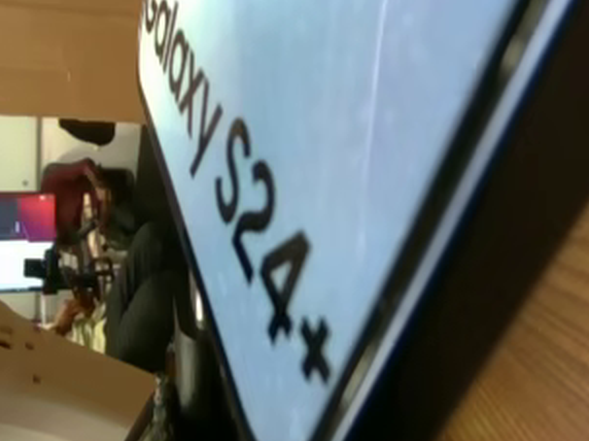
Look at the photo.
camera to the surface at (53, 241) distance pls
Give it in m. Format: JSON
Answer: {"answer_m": 2.46}
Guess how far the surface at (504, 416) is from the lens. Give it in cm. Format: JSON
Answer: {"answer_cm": 40}
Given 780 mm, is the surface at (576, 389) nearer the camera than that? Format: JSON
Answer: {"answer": true}
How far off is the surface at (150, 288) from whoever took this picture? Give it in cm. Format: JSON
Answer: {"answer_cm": 175}
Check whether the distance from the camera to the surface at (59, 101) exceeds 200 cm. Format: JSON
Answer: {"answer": false}
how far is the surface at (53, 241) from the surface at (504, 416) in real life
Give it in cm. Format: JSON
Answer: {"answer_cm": 233}
